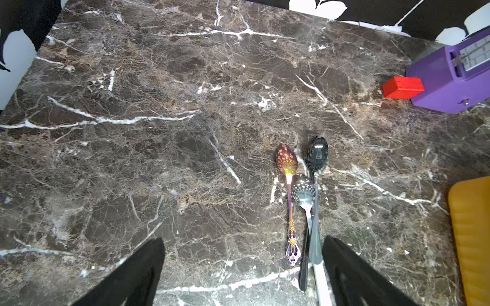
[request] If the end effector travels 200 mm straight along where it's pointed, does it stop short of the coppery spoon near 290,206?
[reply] no
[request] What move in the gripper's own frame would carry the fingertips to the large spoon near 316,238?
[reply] In the end effector's own frame, reaching the large spoon near 316,238 takes a move of 107 mm right, 129 mm down and 101 mm forward.
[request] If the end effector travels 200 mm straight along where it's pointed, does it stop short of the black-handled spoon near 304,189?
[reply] no
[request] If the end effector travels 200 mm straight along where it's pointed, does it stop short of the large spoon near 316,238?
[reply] no
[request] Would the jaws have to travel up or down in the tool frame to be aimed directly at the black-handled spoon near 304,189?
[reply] Move down.
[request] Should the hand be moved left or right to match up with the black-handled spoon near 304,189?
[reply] That's right.
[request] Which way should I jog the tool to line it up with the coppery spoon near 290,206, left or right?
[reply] Easy: right.
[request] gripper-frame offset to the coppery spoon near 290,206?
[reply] Move the gripper 75 mm right, 101 mm down and 131 mm forward.
